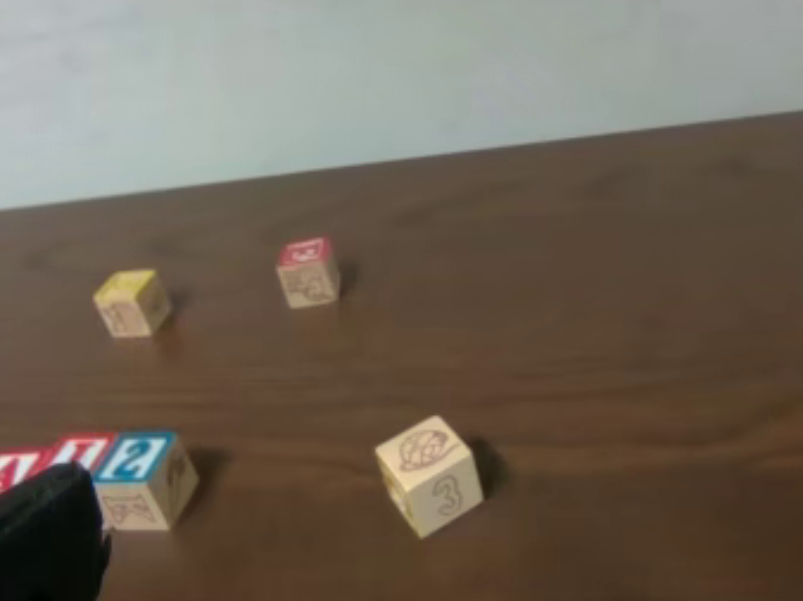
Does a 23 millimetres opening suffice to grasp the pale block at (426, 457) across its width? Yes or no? no
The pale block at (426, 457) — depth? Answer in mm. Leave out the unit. 303
